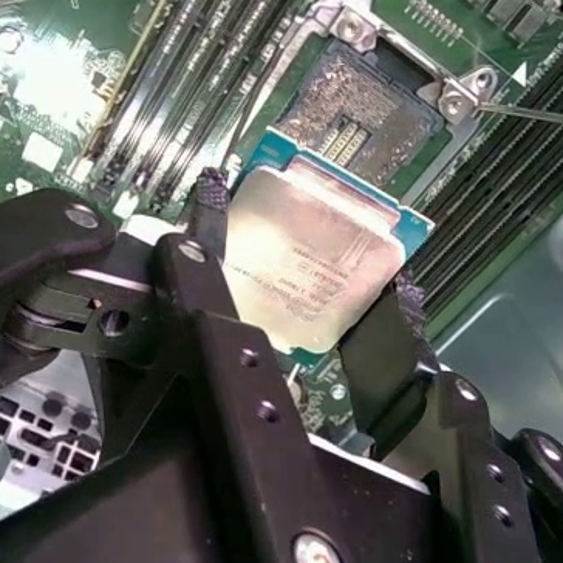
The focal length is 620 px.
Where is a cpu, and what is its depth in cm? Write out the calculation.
Pixel: (307, 263)
Opposite edges: (228, 208), (376, 297)
Apparent size = sqrt((376 - 228)^2 + (297 - 208)^2) = 173 px
Actual size: about 4.2 cm
Distance from the camera = focal length * actual size / apparent size = 620 * 4.2 / 173 = 15.1 cm
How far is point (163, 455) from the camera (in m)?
0.073
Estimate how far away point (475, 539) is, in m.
0.078
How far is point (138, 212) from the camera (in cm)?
24.0
